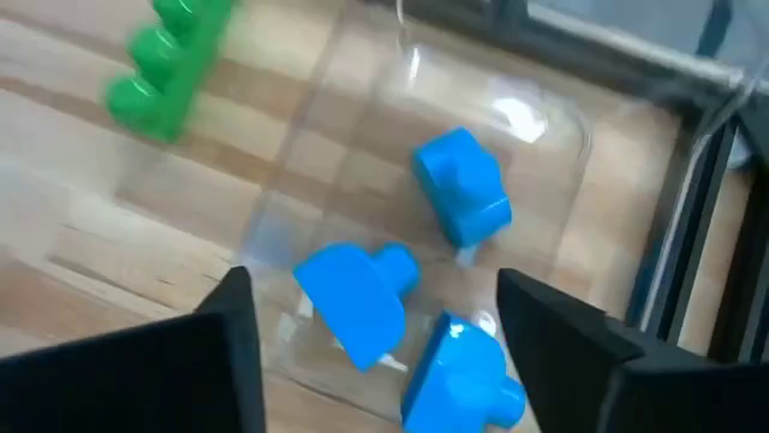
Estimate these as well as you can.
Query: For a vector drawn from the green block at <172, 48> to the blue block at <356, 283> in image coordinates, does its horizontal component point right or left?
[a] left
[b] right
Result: b
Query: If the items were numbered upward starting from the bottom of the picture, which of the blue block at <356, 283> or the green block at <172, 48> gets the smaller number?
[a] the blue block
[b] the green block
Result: a
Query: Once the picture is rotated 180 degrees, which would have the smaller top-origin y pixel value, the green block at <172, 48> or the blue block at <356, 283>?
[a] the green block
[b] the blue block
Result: b
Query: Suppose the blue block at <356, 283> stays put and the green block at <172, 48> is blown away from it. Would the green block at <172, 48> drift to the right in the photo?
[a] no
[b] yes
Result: a
